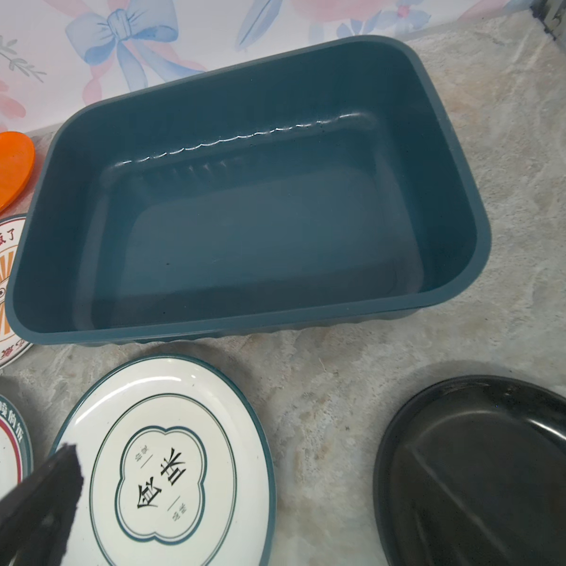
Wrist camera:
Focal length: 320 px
Compute the distance along the gripper's forward axis from the finger tips to the black plate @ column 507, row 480. Answer in a sentence.
The forward distance from the fingertips along the gripper's axis to the black plate is 2.4 inches.

camera image wise should i go up or down to be aiming at the black plate
Answer in a sentence.
To aim directly at the black plate, the end effector must shift, in its own camera frame, down.

Which way must you shift to be aligned with the black plate: left or right? Answer in a sentence.
The side of the gripper that the black plate is on is the right.

